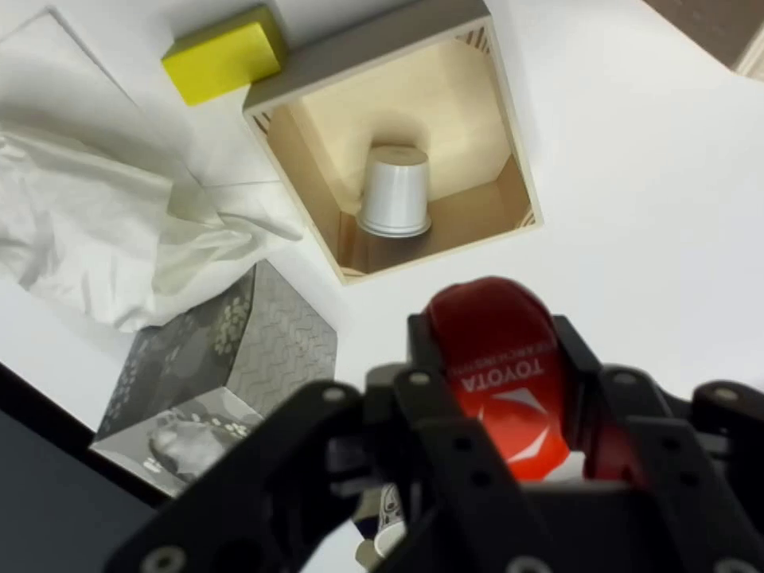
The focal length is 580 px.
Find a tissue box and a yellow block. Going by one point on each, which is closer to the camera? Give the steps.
Tissue box: at (279, 341), depth ~ 37.3 cm
Yellow block: at (225, 63), depth ~ 30.8 cm
Compare the depths: 30.8 < 37.3
Closer: yellow block
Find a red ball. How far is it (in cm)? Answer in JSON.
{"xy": [502, 374], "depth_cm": 14.0}
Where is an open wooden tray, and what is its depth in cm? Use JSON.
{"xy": [379, 52], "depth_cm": 28.4}
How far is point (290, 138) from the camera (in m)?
0.340
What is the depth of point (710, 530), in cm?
7.6
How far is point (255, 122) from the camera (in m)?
0.295
